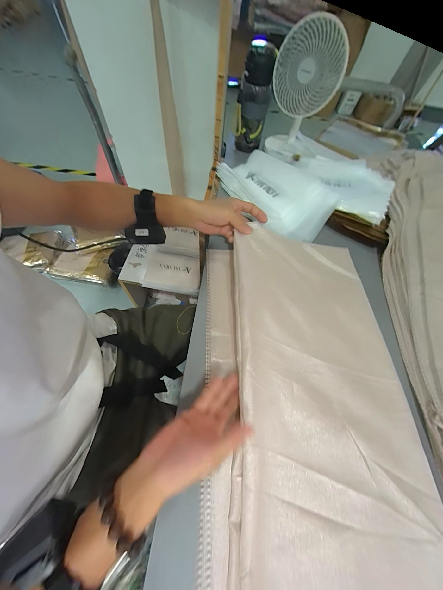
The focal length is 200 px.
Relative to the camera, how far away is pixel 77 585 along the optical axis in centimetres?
18.6

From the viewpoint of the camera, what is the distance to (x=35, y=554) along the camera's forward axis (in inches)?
7.00

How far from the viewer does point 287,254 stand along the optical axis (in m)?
0.422

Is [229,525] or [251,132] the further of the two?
[251,132]

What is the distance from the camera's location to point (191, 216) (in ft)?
1.272

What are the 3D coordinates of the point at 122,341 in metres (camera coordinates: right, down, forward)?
(-0.213, 0.099, 0.435)

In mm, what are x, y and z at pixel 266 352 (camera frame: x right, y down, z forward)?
(76, 97, 340)

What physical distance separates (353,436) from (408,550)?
0.425 feet

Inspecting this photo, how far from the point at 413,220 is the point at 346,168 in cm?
22.1

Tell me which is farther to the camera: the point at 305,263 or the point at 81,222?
the point at 305,263

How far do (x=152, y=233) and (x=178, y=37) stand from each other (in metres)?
0.434

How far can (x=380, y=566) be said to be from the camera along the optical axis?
0.258m

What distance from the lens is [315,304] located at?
39.6 centimetres

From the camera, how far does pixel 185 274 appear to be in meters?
0.818

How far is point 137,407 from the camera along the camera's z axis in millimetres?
395

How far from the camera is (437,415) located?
0.333 meters

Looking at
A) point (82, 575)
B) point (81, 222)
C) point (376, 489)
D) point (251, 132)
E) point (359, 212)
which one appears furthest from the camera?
point (251, 132)

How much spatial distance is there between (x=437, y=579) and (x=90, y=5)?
118.3 centimetres

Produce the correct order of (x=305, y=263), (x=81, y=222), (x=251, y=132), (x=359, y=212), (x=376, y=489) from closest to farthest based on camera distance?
1. (x=376, y=489)
2. (x=81, y=222)
3. (x=305, y=263)
4. (x=359, y=212)
5. (x=251, y=132)

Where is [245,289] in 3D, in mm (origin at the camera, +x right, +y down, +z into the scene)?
(42, -10, 356)

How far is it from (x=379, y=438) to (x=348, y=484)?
8.7 cm

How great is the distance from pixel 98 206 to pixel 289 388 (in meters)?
0.452

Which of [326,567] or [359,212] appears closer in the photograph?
[326,567]
